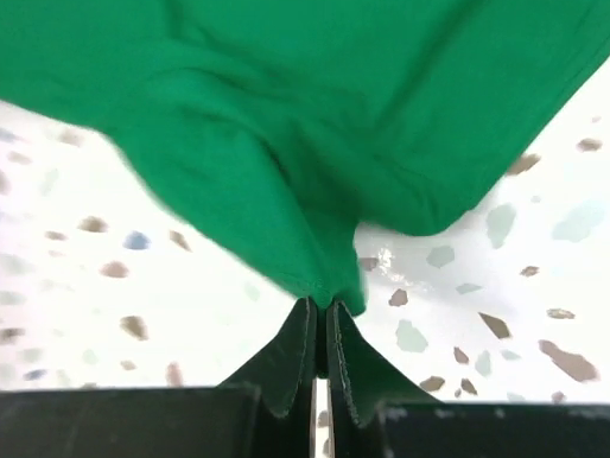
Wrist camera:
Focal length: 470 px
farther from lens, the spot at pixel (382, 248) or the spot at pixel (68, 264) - The spot at pixel (68, 264)
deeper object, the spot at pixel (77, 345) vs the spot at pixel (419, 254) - The spot at pixel (77, 345)
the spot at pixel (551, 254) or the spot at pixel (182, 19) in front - The spot at pixel (551, 254)
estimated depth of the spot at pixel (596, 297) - 21cm
